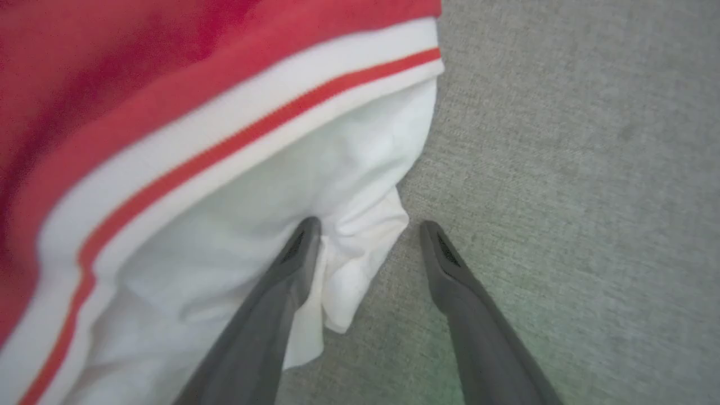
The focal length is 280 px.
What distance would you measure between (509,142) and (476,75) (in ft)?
0.089

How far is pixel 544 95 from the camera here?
9.3cm

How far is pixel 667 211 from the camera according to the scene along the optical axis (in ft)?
0.268

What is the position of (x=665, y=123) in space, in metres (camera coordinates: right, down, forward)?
(0.101, -0.026, 0.086)

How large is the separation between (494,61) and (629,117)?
4.8 centimetres

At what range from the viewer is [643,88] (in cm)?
8.9

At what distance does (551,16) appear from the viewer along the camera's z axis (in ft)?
0.321

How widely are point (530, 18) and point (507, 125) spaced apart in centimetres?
4.3

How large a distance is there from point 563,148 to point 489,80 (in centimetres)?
3.4

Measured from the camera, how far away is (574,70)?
0.092 metres

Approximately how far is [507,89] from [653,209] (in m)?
0.060

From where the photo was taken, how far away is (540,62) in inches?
3.71

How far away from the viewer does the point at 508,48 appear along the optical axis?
97 mm

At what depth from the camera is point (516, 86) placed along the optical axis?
94 mm

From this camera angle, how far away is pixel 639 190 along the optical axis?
84 mm

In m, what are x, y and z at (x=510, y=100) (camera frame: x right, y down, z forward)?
(0.052, -0.035, 0.094)

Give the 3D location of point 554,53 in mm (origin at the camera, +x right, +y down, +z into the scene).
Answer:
(68, -52, 94)
